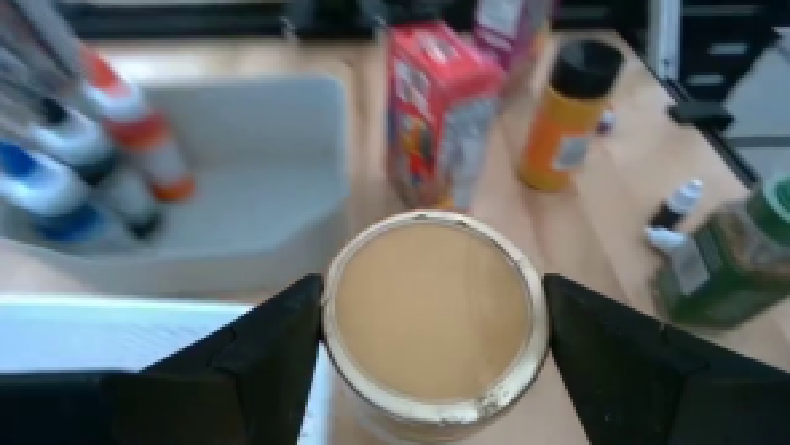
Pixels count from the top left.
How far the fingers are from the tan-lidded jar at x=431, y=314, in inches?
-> 0.4 in
